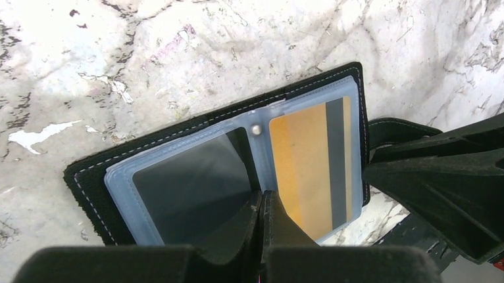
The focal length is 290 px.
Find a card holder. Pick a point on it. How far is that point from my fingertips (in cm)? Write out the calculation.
Where the fingertips would meet: pixel (263, 196), depth ≈ 14.9 cm
Card holder: pixel (159, 188), depth ≈ 12.0 cm
Ahead = object depth - fingertip depth = 12.0 - 14.9 = -2.9 cm
Right of the fingertips ≈ -4.3 cm
Down from the fingertips ≈ -0.7 cm
Total distance = √(ahead² + right² + down²) = √((-2.9)² + (-4.3)² + (-0.7)²) = 5.2 cm
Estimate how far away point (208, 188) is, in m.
0.133
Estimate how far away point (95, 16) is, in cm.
9.8
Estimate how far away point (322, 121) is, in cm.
15.7
